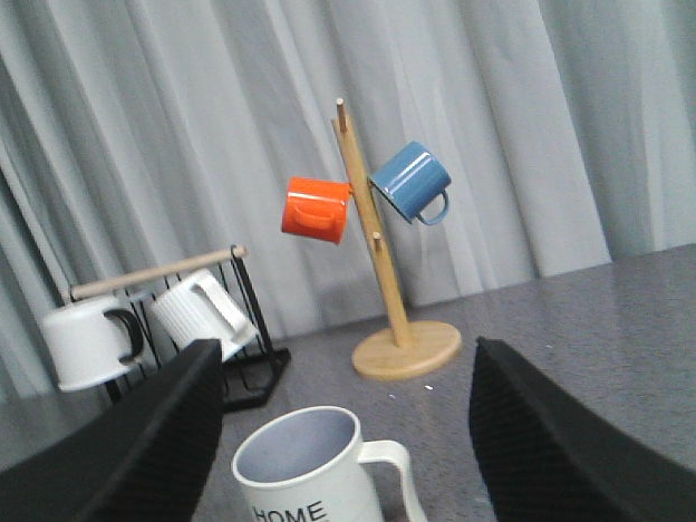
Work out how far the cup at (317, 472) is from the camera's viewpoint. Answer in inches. 12.3 inches.
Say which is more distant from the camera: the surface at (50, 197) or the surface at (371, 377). The surface at (50, 197).
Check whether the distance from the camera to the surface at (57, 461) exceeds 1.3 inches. Yes.
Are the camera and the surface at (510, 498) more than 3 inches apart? Yes.
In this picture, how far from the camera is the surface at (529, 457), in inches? 3.4 inches.
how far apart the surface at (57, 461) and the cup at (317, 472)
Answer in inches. 10.3 inches.
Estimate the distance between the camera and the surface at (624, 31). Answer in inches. 26.6 inches.
